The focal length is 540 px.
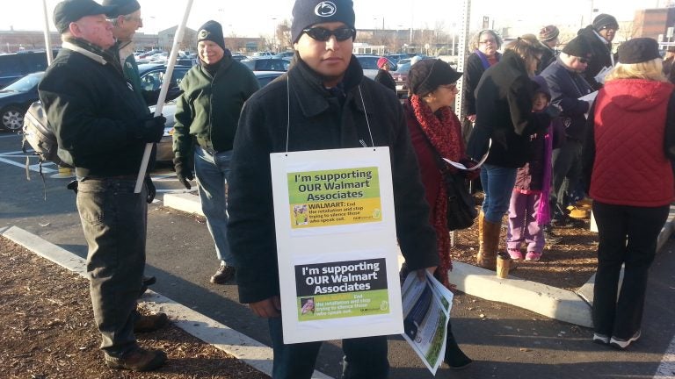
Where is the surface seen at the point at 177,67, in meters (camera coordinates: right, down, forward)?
(-4.92, -3.75, 16.69)

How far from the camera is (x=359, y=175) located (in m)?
2.07

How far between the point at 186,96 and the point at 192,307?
1.76 meters

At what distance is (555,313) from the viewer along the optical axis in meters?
4.03

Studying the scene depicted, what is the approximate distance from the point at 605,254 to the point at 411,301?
184 cm

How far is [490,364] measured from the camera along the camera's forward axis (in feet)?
11.4

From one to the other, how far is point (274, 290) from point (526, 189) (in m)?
3.45

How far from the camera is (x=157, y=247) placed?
5.74 m

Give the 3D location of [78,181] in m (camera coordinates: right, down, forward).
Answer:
(-1.53, -0.05, 3.21)

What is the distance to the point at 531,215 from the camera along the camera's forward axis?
5078 millimetres

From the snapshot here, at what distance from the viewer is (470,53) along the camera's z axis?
7.13m

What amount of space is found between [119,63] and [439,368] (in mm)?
2730

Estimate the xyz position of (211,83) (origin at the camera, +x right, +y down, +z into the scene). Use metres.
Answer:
(-1.02, -0.86, 4.39)

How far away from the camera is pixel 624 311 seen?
11.8ft

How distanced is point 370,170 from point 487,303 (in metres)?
2.69

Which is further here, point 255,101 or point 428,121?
point 428,121

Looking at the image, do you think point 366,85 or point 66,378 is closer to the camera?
point 366,85

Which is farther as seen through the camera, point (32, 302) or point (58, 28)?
point (32, 302)

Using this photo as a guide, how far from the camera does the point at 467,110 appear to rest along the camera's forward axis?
21.8 ft

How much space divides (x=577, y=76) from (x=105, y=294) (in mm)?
4770

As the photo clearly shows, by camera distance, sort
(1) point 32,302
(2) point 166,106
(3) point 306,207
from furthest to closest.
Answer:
(2) point 166,106, (1) point 32,302, (3) point 306,207

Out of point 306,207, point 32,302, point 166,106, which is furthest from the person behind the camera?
point 166,106

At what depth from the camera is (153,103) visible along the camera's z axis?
181 inches
